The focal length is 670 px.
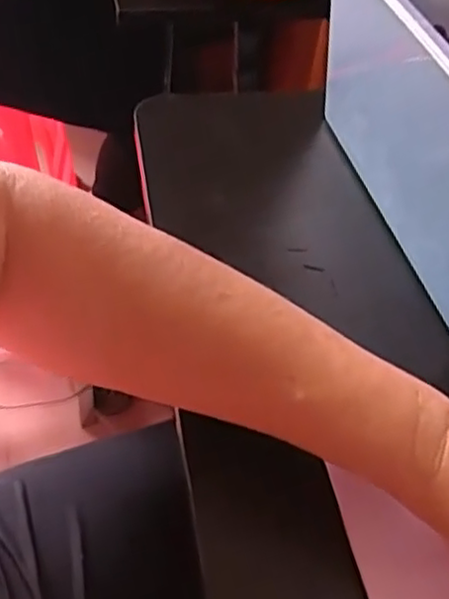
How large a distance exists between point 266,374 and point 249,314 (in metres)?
0.026

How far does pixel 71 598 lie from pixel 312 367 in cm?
30.0

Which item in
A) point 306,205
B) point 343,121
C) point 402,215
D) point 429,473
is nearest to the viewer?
point 429,473

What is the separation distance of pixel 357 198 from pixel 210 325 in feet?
0.982

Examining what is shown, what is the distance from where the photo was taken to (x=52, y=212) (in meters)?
0.286

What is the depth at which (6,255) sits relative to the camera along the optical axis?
0.920ft

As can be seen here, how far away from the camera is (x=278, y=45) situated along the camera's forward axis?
90.2 cm

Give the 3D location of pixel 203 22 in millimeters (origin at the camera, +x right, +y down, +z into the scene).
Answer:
(-23, -292, 683)

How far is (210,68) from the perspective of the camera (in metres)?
0.768

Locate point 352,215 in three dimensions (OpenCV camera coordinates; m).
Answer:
(0.104, -0.070, 0.552)

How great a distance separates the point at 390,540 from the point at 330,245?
0.971ft

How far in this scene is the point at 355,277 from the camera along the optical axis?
55.8 centimetres

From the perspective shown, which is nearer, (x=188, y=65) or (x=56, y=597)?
(x=56, y=597)

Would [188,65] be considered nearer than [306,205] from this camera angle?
No

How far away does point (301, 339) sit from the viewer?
29.1cm

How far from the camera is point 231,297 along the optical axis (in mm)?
296

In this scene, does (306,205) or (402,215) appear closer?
(402,215)

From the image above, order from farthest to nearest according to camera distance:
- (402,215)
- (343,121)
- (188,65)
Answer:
(188,65)
(343,121)
(402,215)

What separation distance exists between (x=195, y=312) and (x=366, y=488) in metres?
0.117

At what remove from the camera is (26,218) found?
11.03 inches

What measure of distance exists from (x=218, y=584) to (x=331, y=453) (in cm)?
12.0

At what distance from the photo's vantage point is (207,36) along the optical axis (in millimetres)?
709

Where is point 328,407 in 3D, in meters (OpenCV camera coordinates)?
(0.042, 0.044, 0.281)
